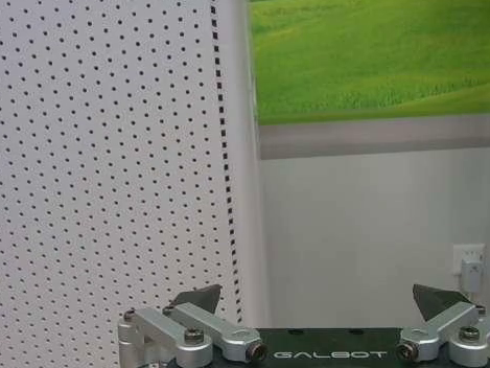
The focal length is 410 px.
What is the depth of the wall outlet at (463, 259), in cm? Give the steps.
Physical size ≈ 8.1 cm
Endpoints: (452, 259), (484, 259)
Size in pixels = 484 - 452 = 32 px
Distance = focal length * physical size / size in pixels = 410 * 8.1 / 32 = 103.8 cm
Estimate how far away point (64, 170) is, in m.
0.494
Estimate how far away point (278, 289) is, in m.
1.112
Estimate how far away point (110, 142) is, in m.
0.488
